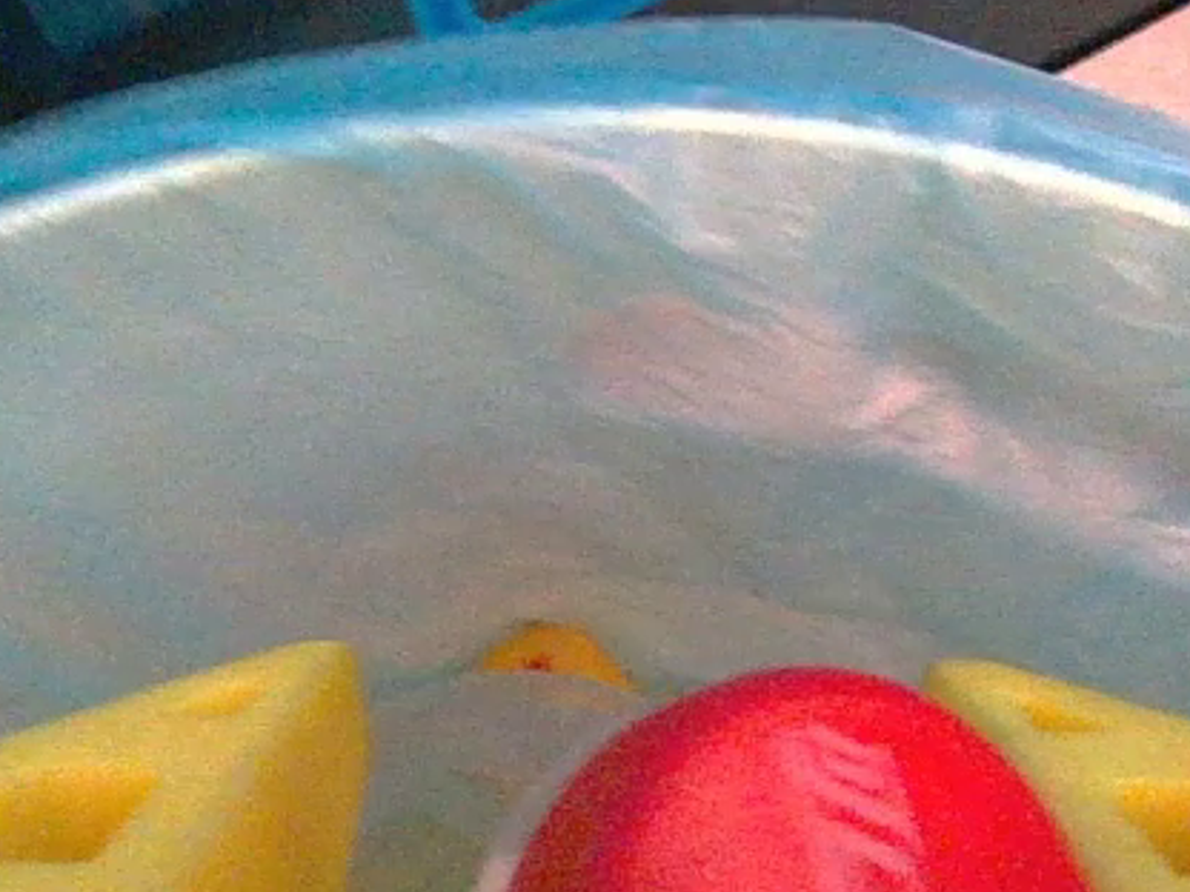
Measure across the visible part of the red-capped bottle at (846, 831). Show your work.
Physical span ≈ 3.2 cm
Edge pixels: (536, 831), (1065, 831)
Span in the image = 1065 - 536 = 529 px
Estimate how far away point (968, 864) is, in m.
0.060
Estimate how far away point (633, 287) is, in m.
0.123
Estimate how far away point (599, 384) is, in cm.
13.7
